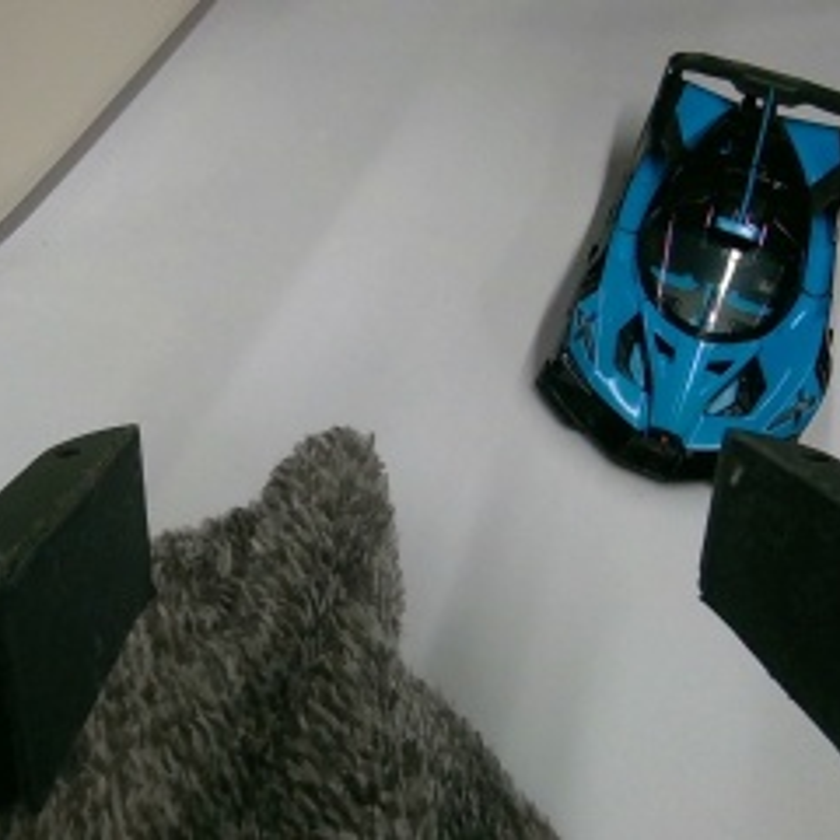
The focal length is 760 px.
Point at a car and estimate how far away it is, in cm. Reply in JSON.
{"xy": [687, 358], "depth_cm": 19.4}
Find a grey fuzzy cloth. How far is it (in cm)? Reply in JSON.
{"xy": [271, 733], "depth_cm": 11.6}
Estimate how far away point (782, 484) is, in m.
0.08
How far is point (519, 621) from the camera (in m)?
0.18
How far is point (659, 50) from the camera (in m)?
0.31
